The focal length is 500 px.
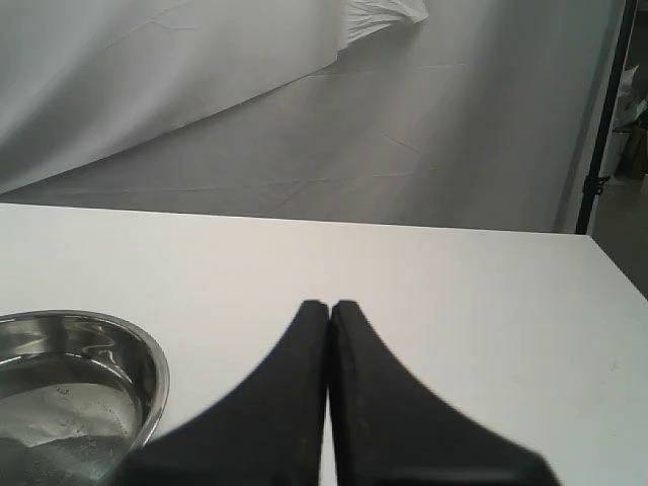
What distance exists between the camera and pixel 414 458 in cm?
5.5

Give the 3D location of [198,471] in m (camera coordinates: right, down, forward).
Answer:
(-0.012, 0.024, 0.050)

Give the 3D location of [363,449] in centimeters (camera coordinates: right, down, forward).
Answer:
(0.5, 2.6, 5.8)

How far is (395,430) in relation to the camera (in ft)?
0.207

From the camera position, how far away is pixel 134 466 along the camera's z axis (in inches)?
2.05

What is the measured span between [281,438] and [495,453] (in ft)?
0.081

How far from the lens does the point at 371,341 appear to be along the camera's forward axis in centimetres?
9.6

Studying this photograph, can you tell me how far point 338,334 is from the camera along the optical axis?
0.323ft

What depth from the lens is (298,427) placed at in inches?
2.52

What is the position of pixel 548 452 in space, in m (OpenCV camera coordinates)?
(0.152, 0.153, 0.341)

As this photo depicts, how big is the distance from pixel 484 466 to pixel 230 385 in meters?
0.342

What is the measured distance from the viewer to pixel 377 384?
0.257 feet

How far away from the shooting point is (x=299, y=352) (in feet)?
0.292

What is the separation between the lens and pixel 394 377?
0.082 m
